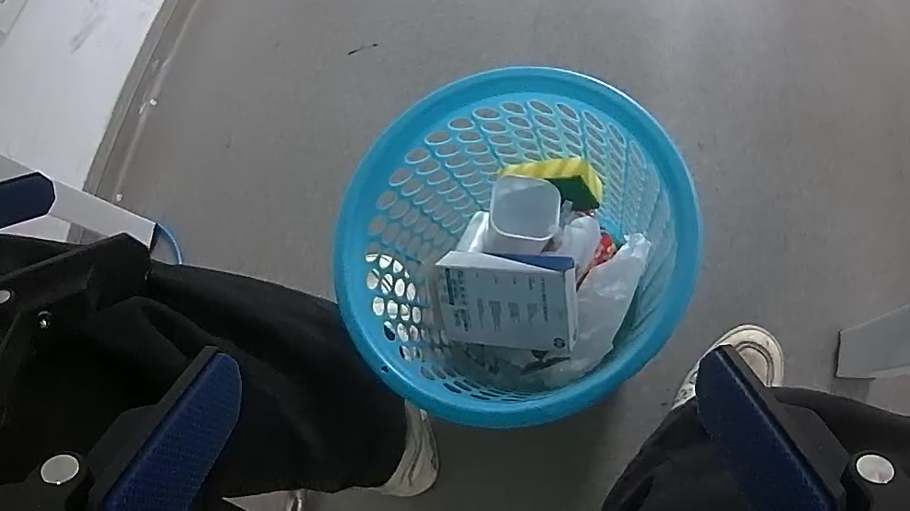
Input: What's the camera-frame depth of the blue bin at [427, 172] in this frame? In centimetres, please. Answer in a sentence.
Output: It's about 48.1 cm away.
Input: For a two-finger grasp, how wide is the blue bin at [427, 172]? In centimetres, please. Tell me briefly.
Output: The blue bin at [427, 172]: about 25.7 cm.
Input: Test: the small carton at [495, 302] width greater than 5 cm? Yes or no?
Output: Yes
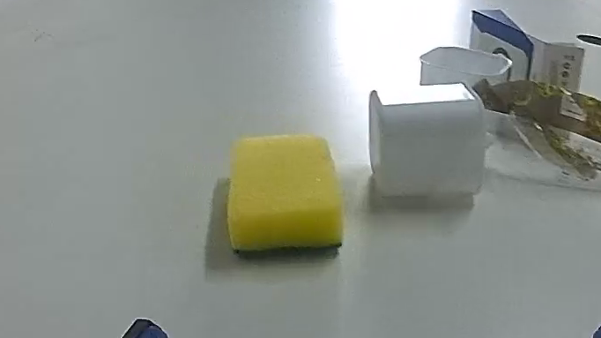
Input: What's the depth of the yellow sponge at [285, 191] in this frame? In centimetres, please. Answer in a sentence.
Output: It's about 26.7 cm away.
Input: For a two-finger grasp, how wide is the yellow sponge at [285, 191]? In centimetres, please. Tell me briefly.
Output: The yellow sponge at [285, 191]: about 5.5 cm.
